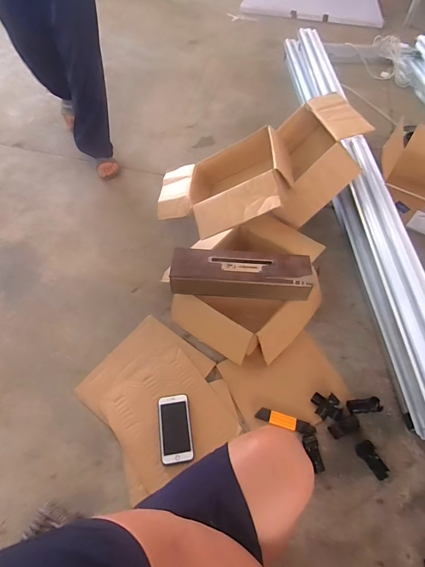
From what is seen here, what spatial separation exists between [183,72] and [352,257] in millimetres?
1642

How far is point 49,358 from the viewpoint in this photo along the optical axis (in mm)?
882

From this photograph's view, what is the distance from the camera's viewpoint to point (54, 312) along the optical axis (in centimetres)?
96.9

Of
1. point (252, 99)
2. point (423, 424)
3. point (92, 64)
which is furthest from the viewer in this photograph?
point (252, 99)

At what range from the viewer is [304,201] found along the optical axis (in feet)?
3.574

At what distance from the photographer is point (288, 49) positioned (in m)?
2.215

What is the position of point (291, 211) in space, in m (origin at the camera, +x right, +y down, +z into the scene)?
(0.276, -0.252, 1.100)

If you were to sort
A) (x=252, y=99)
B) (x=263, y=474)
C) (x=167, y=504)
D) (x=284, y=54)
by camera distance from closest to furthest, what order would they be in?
1. (x=263, y=474)
2. (x=167, y=504)
3. (x=252, y=99)
4. (x=284, y=54)

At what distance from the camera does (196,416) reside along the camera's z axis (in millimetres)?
812

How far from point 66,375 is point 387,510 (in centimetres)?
84.8

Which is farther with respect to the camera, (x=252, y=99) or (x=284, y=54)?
(x=284, y=54)

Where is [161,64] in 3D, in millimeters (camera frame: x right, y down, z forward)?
(-327, -1407, 2028)

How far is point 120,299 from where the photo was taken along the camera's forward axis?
1.004 metres

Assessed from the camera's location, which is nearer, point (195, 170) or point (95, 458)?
point (95, 458)

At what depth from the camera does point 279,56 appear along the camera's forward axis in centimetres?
225.8

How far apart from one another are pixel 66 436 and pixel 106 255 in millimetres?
581

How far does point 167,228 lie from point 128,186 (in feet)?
0.980

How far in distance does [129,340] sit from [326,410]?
57.0cm

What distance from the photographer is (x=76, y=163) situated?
4.419 feet

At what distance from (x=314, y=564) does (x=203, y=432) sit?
346 millimetres

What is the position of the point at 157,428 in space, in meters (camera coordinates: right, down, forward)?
(-0.140, 0.367, 0.795)

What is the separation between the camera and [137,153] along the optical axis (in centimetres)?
145.4
